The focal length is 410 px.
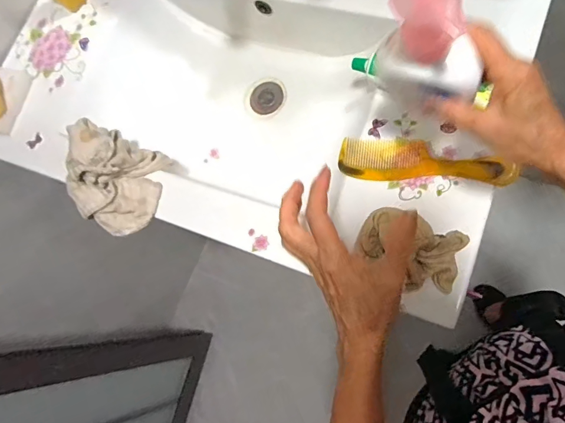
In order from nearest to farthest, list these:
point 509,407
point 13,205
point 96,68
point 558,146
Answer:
1. point 558,146
2. point 509,407
3. point 96,68
4. point 13,205

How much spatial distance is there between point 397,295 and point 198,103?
0.567 m

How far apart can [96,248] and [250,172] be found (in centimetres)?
67.4

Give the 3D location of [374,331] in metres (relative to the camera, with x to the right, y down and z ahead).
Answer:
(0.074, 0.092, 0.318)

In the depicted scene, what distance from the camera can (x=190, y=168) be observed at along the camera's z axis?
72.9cm

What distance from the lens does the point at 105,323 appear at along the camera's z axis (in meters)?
1.235

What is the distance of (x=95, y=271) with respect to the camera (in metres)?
1.199

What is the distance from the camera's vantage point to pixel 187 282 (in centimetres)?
141.2

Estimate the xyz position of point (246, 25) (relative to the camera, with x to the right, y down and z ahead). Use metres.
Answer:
(-0.056, -0.317, 0.705)

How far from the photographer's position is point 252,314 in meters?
1.439

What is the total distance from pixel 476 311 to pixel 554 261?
0.838 feet

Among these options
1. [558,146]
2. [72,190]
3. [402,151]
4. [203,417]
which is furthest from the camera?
[203,417]

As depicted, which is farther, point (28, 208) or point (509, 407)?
point (28, 208)

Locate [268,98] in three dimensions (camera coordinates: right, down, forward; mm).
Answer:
(-19, -200, 727)

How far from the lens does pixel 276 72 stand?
2.359 ft

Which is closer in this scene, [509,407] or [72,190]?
[509,407]

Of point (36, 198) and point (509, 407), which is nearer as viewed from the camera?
point (509, 407)

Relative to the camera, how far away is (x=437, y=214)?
1.498ft

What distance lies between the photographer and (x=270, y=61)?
2.361ft

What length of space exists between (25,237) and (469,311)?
1.122 metres

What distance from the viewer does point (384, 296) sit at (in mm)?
312

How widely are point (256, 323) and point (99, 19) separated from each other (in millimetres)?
1022

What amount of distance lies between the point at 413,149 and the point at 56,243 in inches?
37.23
